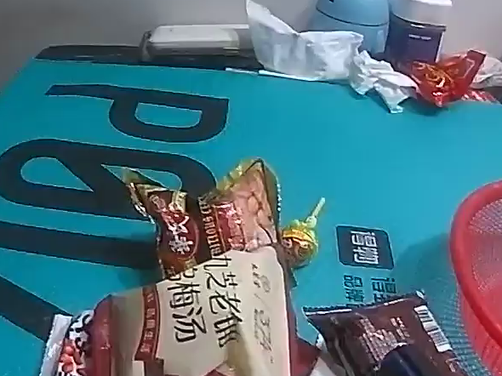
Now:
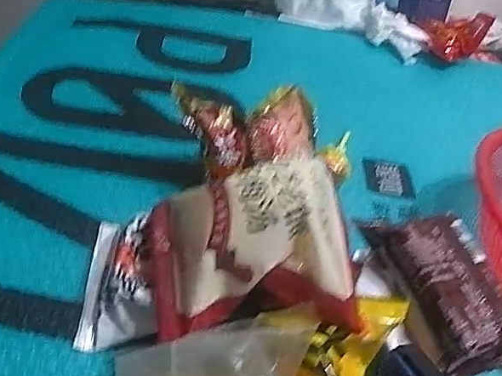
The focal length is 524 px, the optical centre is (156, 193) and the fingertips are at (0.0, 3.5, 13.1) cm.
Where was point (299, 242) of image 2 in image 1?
[233, 348]
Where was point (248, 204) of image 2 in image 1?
[178, 311]
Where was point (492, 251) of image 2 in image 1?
[469, 330]
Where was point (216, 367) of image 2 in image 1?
out of view
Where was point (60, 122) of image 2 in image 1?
[27, 203]
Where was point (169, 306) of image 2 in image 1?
out of view
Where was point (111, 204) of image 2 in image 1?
[70, 291]
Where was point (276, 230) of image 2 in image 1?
[205, 339]
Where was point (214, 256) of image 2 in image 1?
[143, 365]
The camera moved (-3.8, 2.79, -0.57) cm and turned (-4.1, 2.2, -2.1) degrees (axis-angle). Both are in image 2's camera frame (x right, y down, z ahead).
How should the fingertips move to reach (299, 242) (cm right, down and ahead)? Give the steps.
Same point in image 1: (233, 348)
Lens distortion: small
With the camera's turn undone = (233, 348) rotated by (4.1, -2.2, 2.1) degrees = (206, 310)
Shift in x = 206 − 299 = -93 px
Pixels from centre = 206 − 156 = 50 px
Depth = (focal length × move right − pixels from centre × move ahead) ÷ shift = (524 × (-3.8) − 50 × (-0.57)) ÷ (-93) = (-1991.2 − (-28.5)) ÷ (-93) = -1962.7 ÷ (-93) = 21.1 cm
Right of the camera ≈ 6.0 cm
Down from the camera ≈ 2.0 cm
From the fingertips = (right, down, depth) − fingertips = (6.0, 2.0, 21.1) − (0.0, 3.5, 13.1) = (6.0, -1.5, 8.0) cm
Is that point where the fingertips would close? no
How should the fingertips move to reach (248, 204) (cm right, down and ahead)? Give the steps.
Same point in image 1: (178, 311)
Lens distortion: small
With the camera's turn undone = (178, 311) rotated by (4.1, -2.2, 2.1) degrees = (154, 272)
Shift in x = 154 − 248 = -94 px
Pixels from centre = 154 − 156 = -2 px
Depth = (focal length × move right − pixels from centre × move ahead) ÷ shift = (524 × (-3.8) − (-2) × (-0.57)) ÷ (-94) = (-1991.2 − 1.14) ÷ (-94) = -1992.34 ÷ (-94) = 21.2 cm
Right of the camera = (x − centre x) × depth ÷ focal length = (248 − 156) × 21.2 ÷ 524 = 3.7 cm
Down from the camera = (y − centre y) × depth ÷ focal length = (204 − 193) × 21.2 ÷ 524 = 0.4 cm
From the fingertips = (right, down, depth) − fingertips = (3.7, 0.4, 21.2) − (0.0, 3.5, 13.1) = (3.7, -3.1, 8.1) cm
Is that point where the fingertips would close? no
